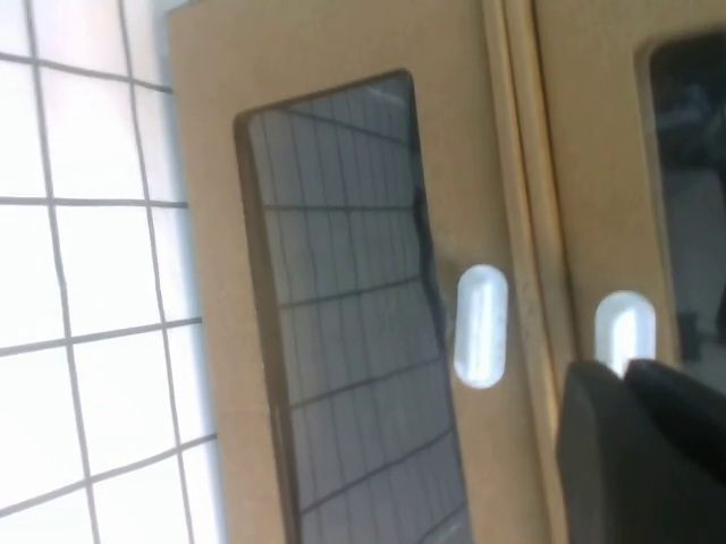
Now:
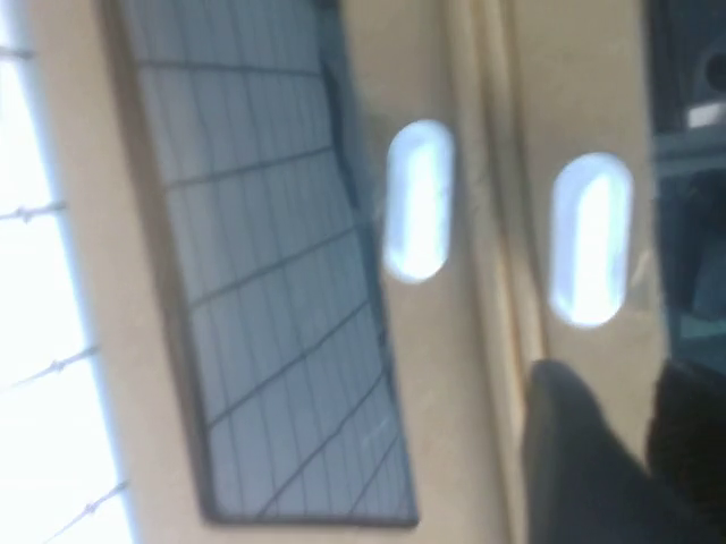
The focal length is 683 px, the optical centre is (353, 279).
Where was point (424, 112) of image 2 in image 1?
[485, 259]
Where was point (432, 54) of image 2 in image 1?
[492, 214]
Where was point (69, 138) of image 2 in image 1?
[206, 266]
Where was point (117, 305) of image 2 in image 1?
[232, 400]
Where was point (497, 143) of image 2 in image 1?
[544, 284]
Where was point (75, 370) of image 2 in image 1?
[193, 453]
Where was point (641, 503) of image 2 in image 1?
on the gripper
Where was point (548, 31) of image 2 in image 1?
[584, 200]
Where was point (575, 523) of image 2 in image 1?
on the gripper
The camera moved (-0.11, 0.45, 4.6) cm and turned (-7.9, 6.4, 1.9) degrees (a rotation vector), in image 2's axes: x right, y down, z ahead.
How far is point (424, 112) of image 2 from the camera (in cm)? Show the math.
Same point in image 1: (485, 259)
Lens distortion: small
Without the rotation = (485, 259) rotated by (7.9, -6.4, -1.9) degrees = (406, 162)
Shift in y = 162 - 112 = 50 px
Pixels from centre = 162 - 279 = -117 px
Depth = (focal length × move down - pixels from centre × move ahead) / shift = (683 × 0.45 - (-117) × 4.6) / 50 = (307.35 - (-538.2)) / 50 = 845.55 / 50 = 16.9 cm
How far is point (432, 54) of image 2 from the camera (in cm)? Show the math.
Same point in image 1: (492, 214)
Lens distortion: small
Without the rotation = (492, 214) rotated by (7.9, -6.4, -1.9) degrees = (412, 115)
Shift in y = 115 - 54 = 61 px
Pixels from centre = 115 - 279 = -164 px
Depth = (focal length × move down - pixels from centre × move ahead) / shift = (683 × 0.45 - (-164) × 4.6) / 61 = (307.35 - (-754.4)) / 61 = 1061.75 / 61 = 17.4 cm
